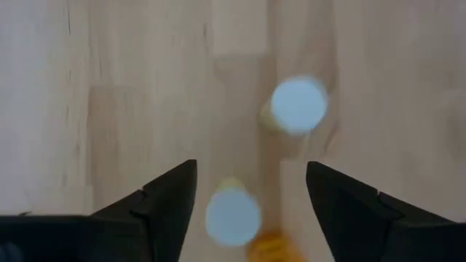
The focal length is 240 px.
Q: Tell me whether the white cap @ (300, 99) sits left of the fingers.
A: no
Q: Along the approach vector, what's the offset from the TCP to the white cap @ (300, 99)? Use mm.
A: 17 mm
